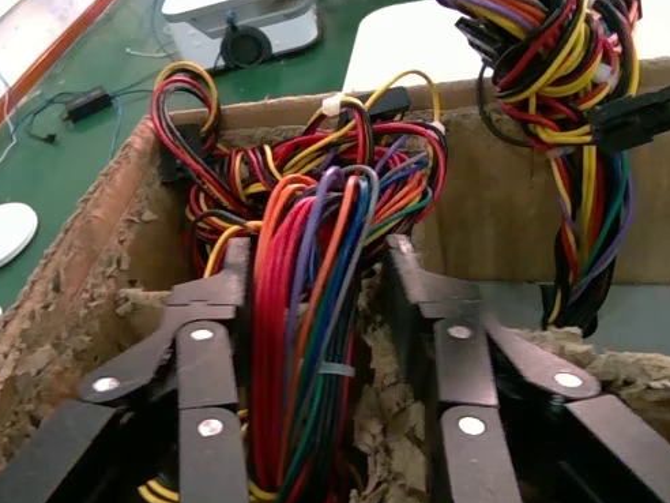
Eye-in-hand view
The spot at pixel <537, 276> has a depth from the camera of 238 mm.
The spot at pixel <523, 274> sits 239 mm from the camera.
From the spot at pixel <23, 378> to the spot at pixel <236, 63> it is 2448 mm.
